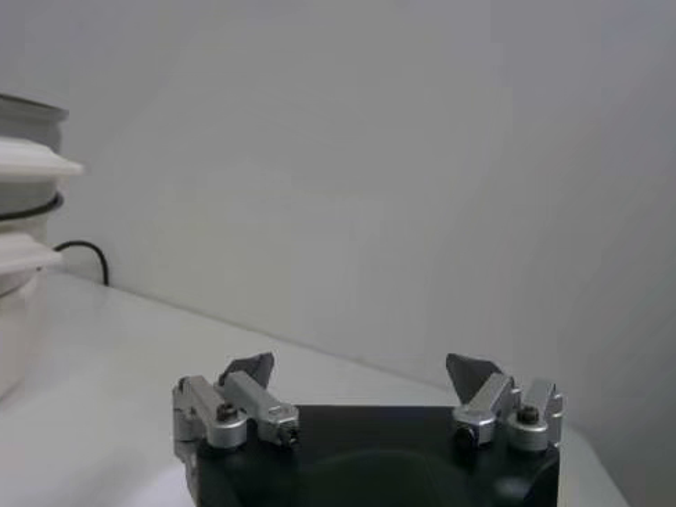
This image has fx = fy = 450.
1. I need the actual distance from the surface at (x=461, y=186) to the surface at (x=349, y=298), not the on-screen one. [cm] Format: JSON
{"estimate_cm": 18.2}
2. Is the surface at (x=455, y=31) more than 60 cm from where the picture was taken? Format: JSON
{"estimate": false}
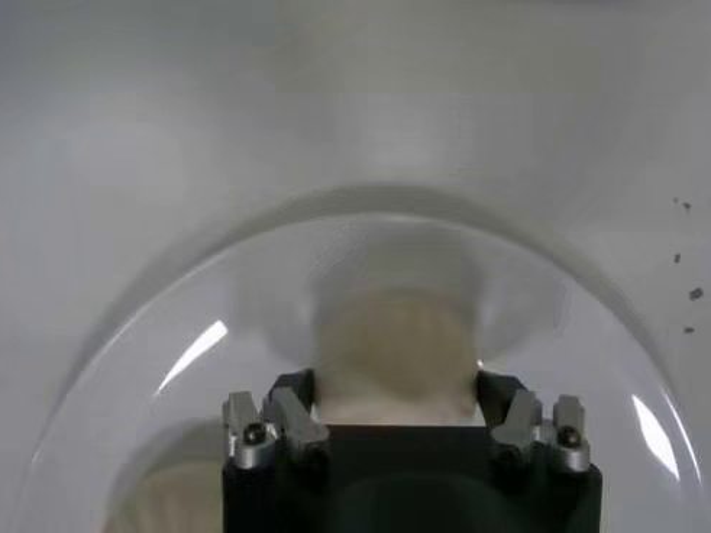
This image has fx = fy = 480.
3. I need the actual distance from the surface at (x=579, y=357) to the cream-white round dough bun @ (x=394, y=352), not the on-screen one. [cm] Format: JSON
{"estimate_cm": 9.5}
4. Is the cream-white round dough bun @ (x=394, y=352) more than 35 cm from where the picture was taken? Format: JSON
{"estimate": false}
